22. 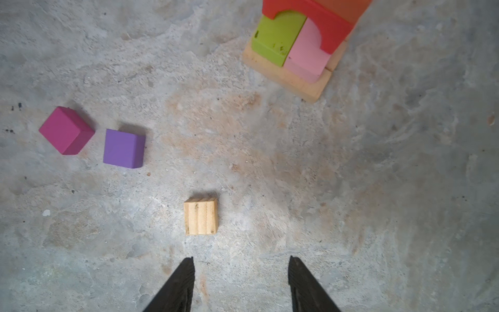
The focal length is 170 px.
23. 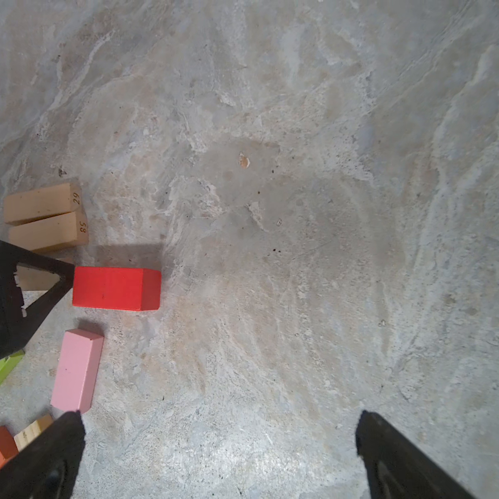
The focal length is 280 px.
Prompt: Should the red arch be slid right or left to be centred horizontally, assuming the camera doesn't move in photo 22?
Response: left

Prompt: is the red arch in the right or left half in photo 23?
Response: left

